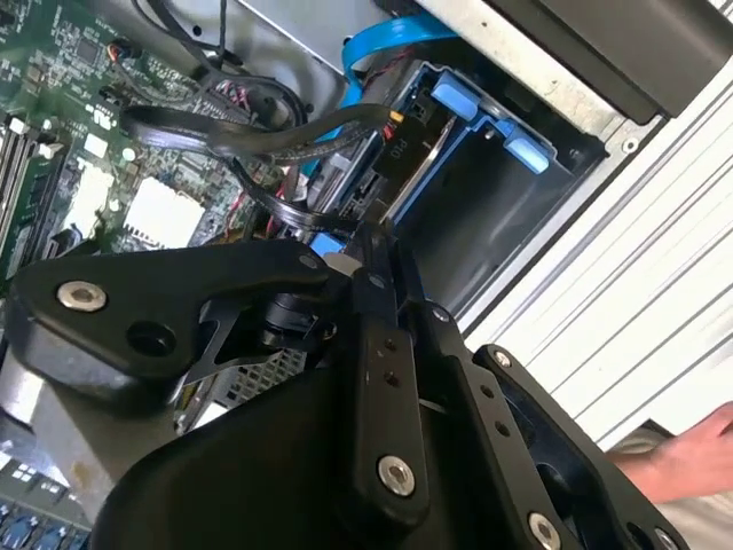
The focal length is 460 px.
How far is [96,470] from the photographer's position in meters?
0.063

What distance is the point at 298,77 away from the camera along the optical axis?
29.0 cm

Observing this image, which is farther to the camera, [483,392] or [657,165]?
[657,165]

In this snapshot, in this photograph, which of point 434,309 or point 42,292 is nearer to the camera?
point 42,292

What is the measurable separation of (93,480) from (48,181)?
317 millimetres

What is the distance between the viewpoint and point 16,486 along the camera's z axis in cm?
32.1

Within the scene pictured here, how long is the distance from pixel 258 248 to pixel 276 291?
0.012m

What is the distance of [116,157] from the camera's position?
12.08 inches

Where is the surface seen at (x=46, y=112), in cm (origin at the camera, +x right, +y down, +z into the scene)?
(-21.0, -10.6, 29.6)

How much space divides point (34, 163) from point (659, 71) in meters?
0.339

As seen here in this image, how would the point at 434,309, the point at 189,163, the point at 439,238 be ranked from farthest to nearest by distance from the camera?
the point at 189,163, the point at 439,238, the point at 434,309

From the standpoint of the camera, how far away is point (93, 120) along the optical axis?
0.974ft

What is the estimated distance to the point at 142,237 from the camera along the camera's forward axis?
0.328 metres

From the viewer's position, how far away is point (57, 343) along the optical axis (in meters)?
0.064

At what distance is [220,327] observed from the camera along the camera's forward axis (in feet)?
0.311

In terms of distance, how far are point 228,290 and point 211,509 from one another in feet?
0.142

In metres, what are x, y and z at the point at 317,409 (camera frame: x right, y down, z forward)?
(-0.008, 0.024, 0.081)

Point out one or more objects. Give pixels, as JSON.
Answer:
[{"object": "black disk wire", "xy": [288, 206]}, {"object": "blue flat wire", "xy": [378, 47]}]
